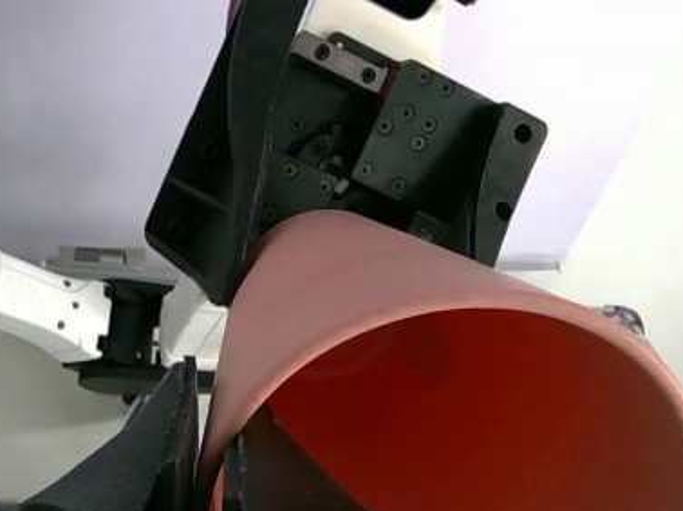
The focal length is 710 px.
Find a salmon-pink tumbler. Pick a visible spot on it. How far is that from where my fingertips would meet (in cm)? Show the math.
Where the fingertips would meet: at (216, 377), depth ≈ 14.9 cm
Salmon-pink tumbler: at (454, 392), depth ≈ 18.6 cm
Ahead = object depth - fingertip depth = 18.6 - 14.9 = 3.7 cm
Right of the fingertips ≈ 6.1 cm
Down from the fingertips ≈ 0.8 cm
Distance = √(ahead² + right² + down²) = √(3.7² + 6.1² + 0.8²) = 7.2 cm
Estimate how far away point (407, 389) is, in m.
0.20
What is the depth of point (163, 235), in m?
0.25
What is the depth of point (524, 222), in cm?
90.0
